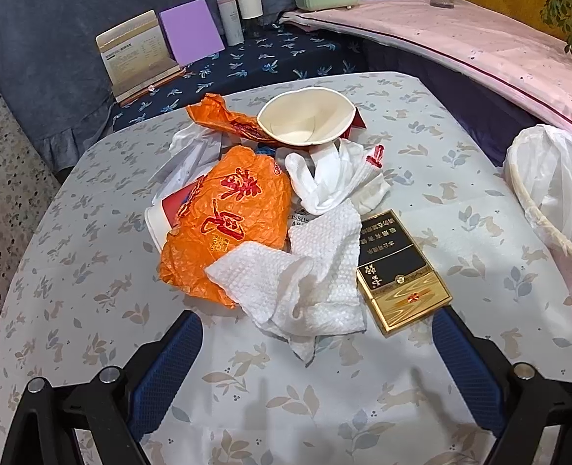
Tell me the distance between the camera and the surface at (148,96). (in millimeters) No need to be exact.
~702 millimetres
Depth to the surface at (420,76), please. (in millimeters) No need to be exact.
~652 millimetres
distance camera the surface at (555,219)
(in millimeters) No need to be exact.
~341 millimetres
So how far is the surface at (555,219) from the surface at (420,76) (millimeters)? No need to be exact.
~508 millimetres
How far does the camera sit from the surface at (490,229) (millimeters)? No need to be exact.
~219 millimetres
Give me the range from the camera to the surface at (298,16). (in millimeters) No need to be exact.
~793 millimetres
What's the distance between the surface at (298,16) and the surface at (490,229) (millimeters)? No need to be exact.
~912 millimetres
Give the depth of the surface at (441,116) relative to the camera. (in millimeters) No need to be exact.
~342 millimetres
